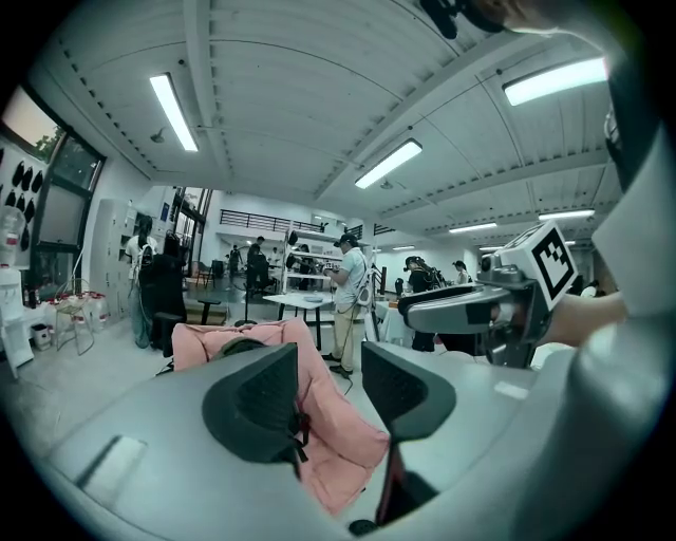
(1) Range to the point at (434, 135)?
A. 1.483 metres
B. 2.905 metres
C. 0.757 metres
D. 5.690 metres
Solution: A.
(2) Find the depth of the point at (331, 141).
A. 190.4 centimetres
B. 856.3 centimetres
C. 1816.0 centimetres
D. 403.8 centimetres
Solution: A.
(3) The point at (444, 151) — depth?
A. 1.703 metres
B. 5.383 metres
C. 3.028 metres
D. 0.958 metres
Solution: A.
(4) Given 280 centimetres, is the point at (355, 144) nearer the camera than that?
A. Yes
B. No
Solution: A.
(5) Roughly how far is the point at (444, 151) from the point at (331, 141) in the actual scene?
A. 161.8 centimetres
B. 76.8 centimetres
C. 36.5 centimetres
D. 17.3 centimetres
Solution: A.
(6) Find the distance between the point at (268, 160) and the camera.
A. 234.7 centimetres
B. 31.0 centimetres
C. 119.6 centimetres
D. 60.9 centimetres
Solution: A.
